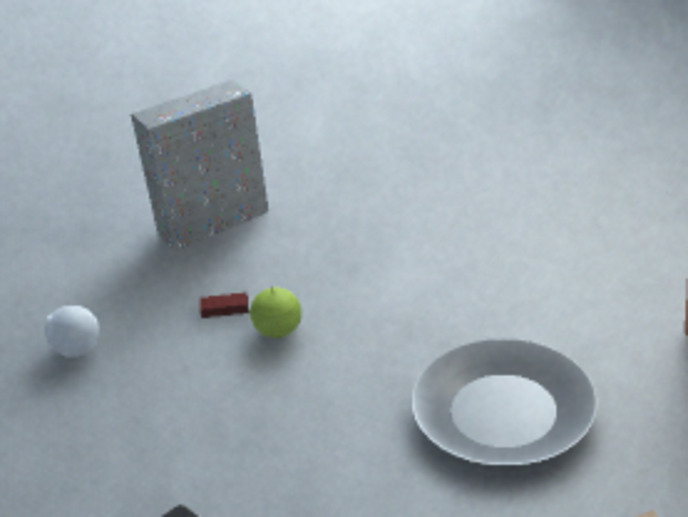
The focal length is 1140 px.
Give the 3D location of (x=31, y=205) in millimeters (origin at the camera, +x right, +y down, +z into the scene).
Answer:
(-479, -80, 1828)

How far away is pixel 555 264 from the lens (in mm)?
1607

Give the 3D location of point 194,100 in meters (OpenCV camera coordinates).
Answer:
(-0.205, -0.217, 1.643)

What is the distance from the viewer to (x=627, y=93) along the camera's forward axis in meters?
1.991

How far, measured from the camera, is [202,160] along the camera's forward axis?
165.7 centimetres

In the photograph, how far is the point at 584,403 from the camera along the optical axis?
1348mm

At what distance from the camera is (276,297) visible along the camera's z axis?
1493mm

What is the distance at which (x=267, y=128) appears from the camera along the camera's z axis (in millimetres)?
1974

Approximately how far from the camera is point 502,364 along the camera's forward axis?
1.432 meters

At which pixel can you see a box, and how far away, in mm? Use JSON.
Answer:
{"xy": [202, 162], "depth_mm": 1658}

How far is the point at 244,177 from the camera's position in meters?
1.711

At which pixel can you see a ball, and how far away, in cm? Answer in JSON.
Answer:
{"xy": [70, 331], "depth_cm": 148.0}
